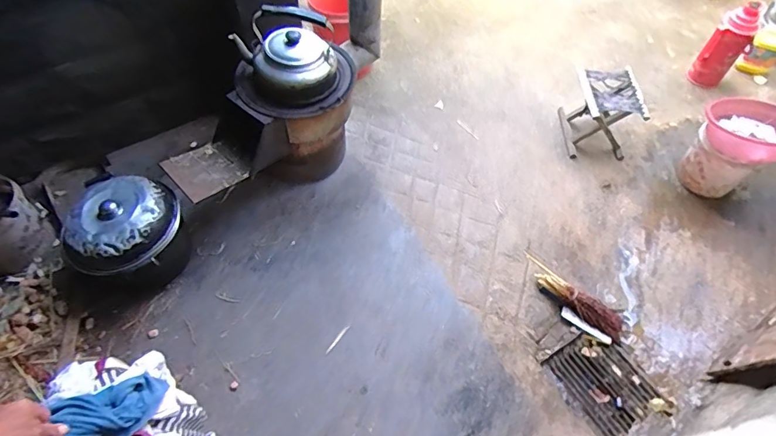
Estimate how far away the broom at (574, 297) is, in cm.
162.9
